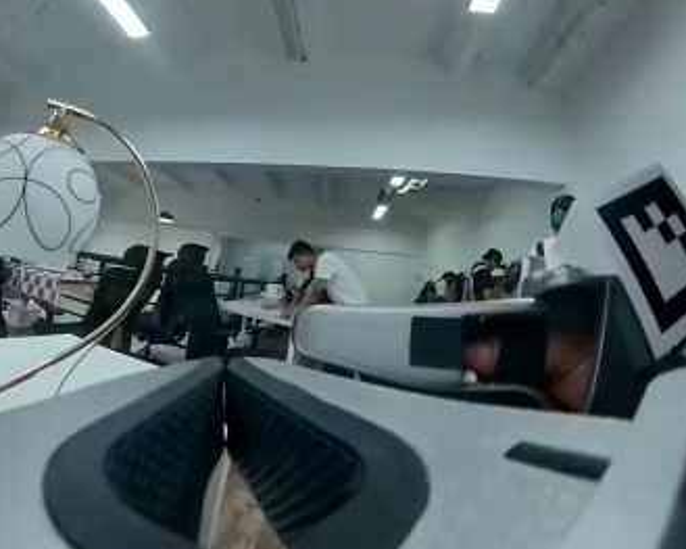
Seen from the camera, of pixel (117,184) and the globe at (32,193) the further one is pixel (117,184).
From the lens, pixel (499,230) is about 4.42 m away.
Looking at pixel (201,103) and pixel (199,199), the camera sits closer to pixel (201,103).
Between pixel (15,19) and pixel (255,180), the one that comes first in depth is pixel (15,19).
In camera coordinates, pixel (209,90) has a depth of 2.79 m.
